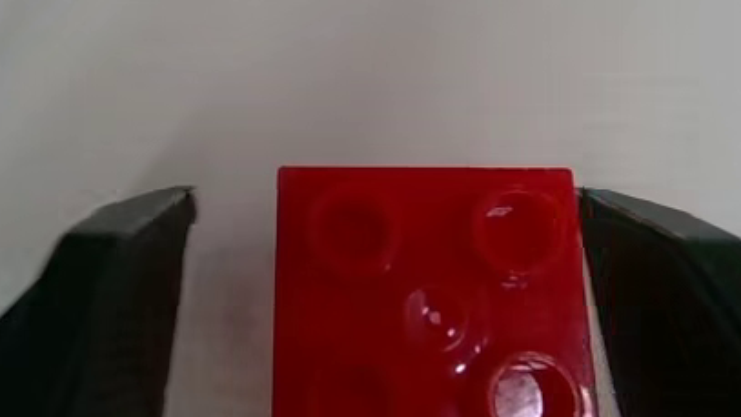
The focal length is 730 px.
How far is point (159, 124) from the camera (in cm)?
12.1
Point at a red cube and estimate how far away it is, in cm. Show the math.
Pixel: (432, 359)
Edges: (275, 328), (587, 328)
Size in the image = 587 - 275 = 312 px
True size ≈ 3.3 cm
Depth = focal length * true size / size in the image = 730 * 3.3 / 312 = 7.7 cm
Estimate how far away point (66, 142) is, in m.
0.119
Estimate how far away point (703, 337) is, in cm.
7.0
